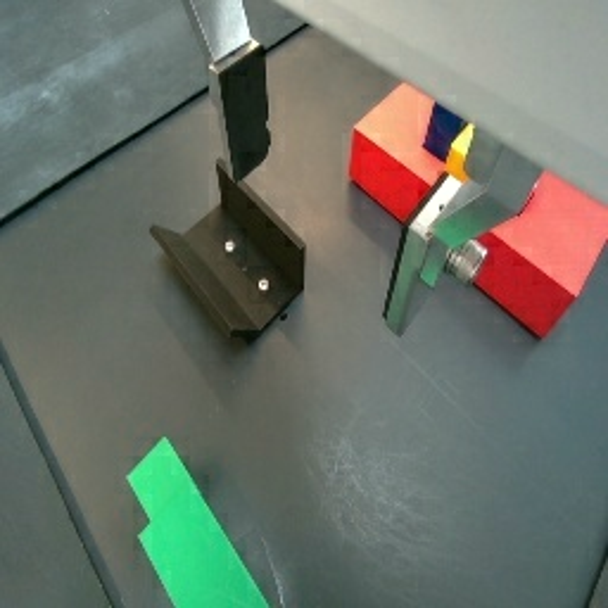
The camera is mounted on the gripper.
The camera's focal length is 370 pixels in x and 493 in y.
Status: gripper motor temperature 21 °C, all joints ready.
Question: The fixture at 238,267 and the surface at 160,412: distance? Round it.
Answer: The distance is about 0.12 m.

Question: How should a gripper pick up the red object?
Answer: Grip it across its narrower width, near the middle, and lift it straight up.

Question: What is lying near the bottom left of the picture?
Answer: A flat green piece

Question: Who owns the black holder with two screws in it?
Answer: The photo can't show who owns it, so I can't tell.

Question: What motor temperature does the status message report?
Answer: The status message reports a gripper motor temperature of 21 °C.

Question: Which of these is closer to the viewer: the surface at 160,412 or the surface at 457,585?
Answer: The closer one is the surface at 457,585.

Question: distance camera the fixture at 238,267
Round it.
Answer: Close to 0.36 m.

